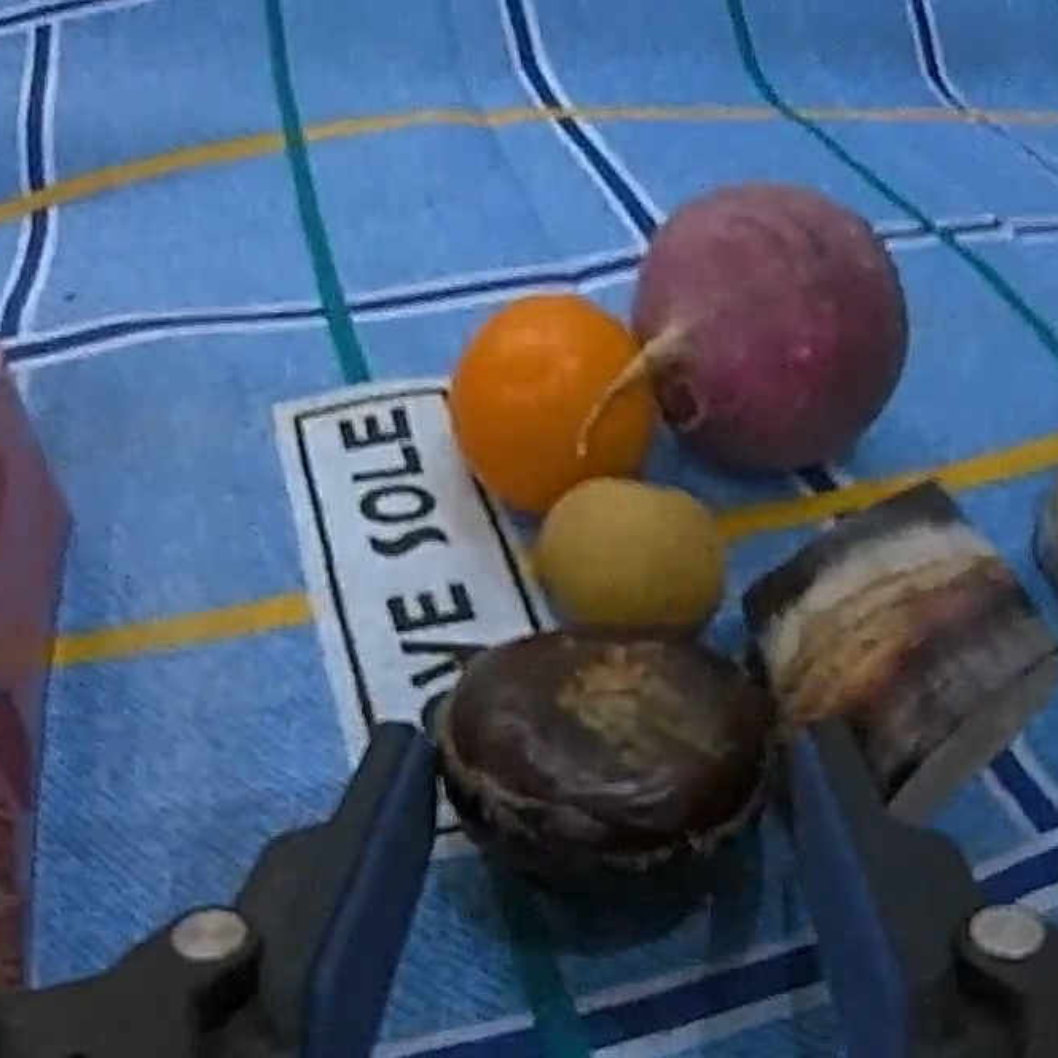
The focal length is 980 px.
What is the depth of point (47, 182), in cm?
23.5
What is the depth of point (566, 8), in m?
0.293
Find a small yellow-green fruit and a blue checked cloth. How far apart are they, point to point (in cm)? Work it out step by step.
Small yellow-green fruit: at (626, 553), depth ≈ 14.2 cm
Blue checked cloth: at (228, 150), depth ≈ 24.7 cm
Difference across the image ≈ 15.4 cm
Depth difference = 24.7 − 14.2 = 10.5 cm
Total distance = √(difference across the image² + depth difference²) = √(15.4² + 10.5²) = 18.6 cm
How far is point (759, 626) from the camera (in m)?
0.132
